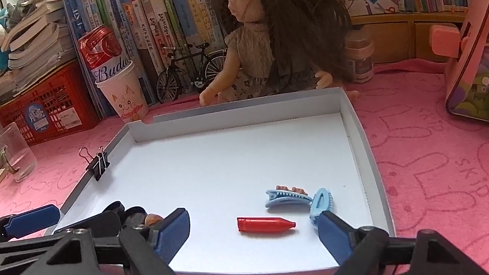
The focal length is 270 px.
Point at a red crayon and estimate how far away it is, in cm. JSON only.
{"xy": [246, 224], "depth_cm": 20.7}
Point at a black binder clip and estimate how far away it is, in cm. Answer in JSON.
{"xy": [97, 166], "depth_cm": 29.5}
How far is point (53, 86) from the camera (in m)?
0.456
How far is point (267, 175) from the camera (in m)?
0.261
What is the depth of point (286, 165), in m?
0.267
